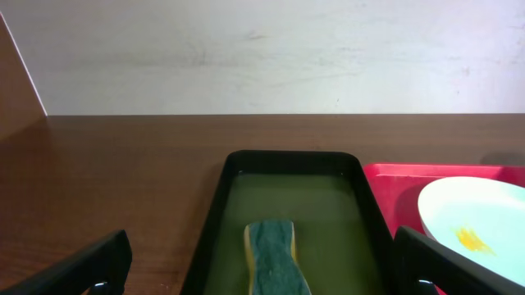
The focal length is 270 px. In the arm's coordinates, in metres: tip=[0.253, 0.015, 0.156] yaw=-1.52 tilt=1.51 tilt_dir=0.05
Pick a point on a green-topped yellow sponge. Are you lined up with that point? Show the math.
Green-topped yellow sponge: at (276, 274)
Spot straight below the gripper: below the picture
Error right in the picture ~ 0.010 m
Error up in the picture ~ 0.083 m
Picture right, in the arm's axes = (cos(yaw), sin(yaw)) = (cos(-1.52), sin(-1.52)) = (0.051, -0.999)
Picture up, in the arm's axes = (-sin(yaw), cos(yaw)) = (0.999, 0.051)
Move = error right * picture right + error up * picture up = 0.010 * (0.051, -0.999) + 0.083 * (0.999, 0.051) = (0.083, -0.006) m
Goal = tip + move = (0.253, 0.015) + (0.083, -0.006) = (0.336, 0.009) m
Distance to move = sqrt(0.083**2 + (-0.006)**2) = 0.083 m
Lined up (within 0.02 m)? 0.083 >= 0.02, so no
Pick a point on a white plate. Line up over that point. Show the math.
White plate: at (471, 206)
Spot straight below the gripper: below the picture
Error right in the picture ~ 0.267 m
Error up in the picture ~ 0.193 m
Picture right, in the arm's axes = (cos(yaw), sin(yaw)) = (cos(-1.52), sin(-1.52)) = (0.051, -0.999)
Picture up, in the arm's axes = (-sin(yaw), cos(yaw)) = (0.999, 0.051)
Move = error right * picture right + error up * picture up = 0.267 * (0.051, -0.999) + 0.193 * (0.999, 0.051) = (0.206, -0.257) m
Goal = tip + move = (0.253, 0.015) + (0.206, -0.257) = (0.459, -0.242) m
Distance to move = sqrt(0.206**2 + (-0.257)**2) = 0.329 m
Lined up already (within 0.02 m)? 0.329 >= 0.02, so no
